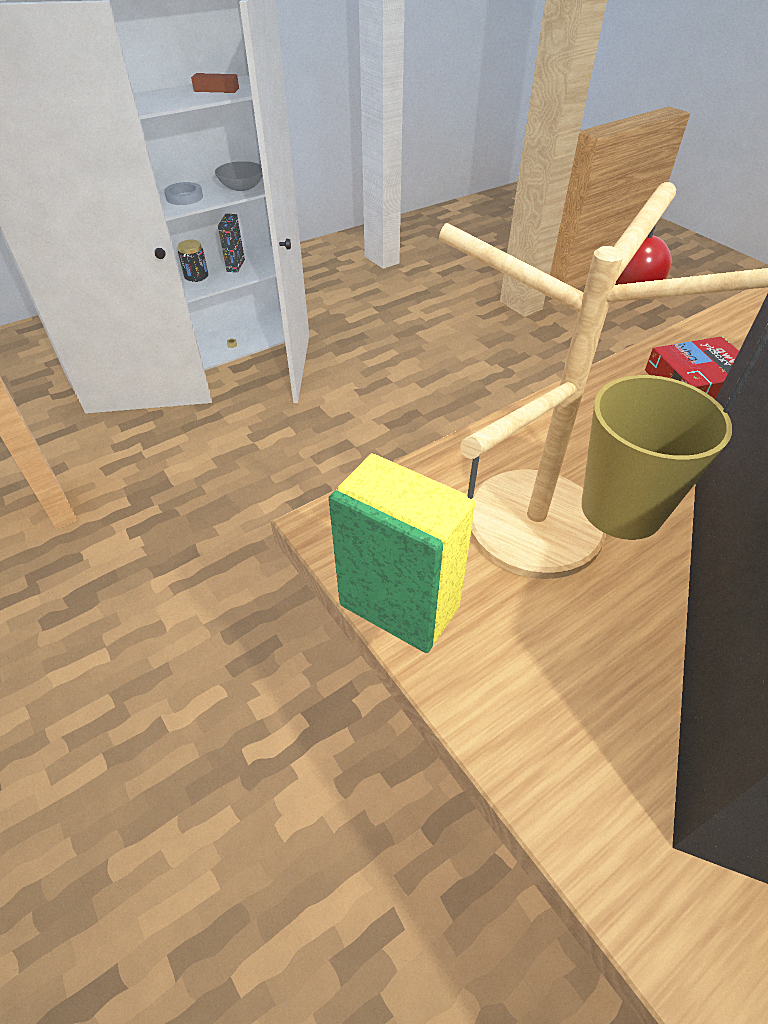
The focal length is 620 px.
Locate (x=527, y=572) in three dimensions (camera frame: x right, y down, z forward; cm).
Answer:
(10.8, 4.6, 46.7)

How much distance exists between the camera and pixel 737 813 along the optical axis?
0.967ft

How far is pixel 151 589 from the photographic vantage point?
1.496 meters

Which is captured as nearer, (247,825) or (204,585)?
(247,825)

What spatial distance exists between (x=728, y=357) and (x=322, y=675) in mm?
1007

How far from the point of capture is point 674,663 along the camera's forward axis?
425mm

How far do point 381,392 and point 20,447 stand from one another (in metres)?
1.045

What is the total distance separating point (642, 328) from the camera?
227.3 cm

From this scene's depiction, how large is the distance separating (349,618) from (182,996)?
0.913 metres

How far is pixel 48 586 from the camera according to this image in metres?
1.502

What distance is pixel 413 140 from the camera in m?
2.740

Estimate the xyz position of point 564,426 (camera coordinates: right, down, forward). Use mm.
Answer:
(122, -58, 420)

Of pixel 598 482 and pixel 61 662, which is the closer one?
pixel 598 482

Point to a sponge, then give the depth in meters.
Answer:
[400,549], 0.284 meters

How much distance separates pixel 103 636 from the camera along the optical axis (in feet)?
4.625

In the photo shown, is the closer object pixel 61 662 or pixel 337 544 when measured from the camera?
pixel 337 544

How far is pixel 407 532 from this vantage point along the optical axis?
274 millimetres

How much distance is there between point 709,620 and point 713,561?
4.8cm
